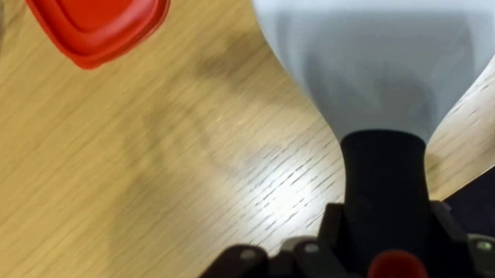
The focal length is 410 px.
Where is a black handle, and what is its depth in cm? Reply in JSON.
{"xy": [387, 205], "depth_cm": 14.6}
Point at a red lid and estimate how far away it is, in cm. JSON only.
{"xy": [97, 15], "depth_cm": 32.5}
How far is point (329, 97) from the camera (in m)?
0.176
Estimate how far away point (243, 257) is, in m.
0.120
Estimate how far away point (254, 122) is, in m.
0.336
